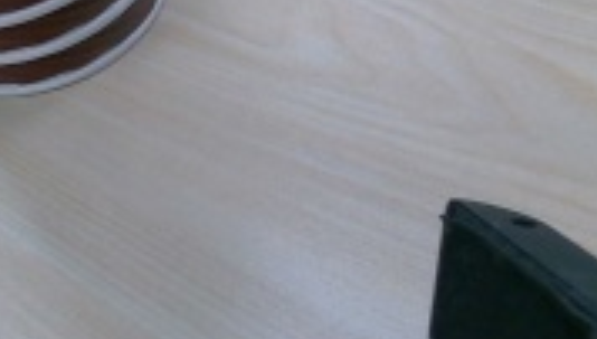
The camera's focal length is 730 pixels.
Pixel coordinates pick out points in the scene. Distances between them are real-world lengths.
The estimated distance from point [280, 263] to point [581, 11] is 4 inches.
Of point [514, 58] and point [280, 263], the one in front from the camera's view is point [280, 263].
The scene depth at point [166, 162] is 8 inches.
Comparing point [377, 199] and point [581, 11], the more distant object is point [581, 11].
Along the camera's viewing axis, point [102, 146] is 8 inches out.
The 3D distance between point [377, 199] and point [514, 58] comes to 2 inches.
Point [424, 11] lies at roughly 9 inches from the camera.
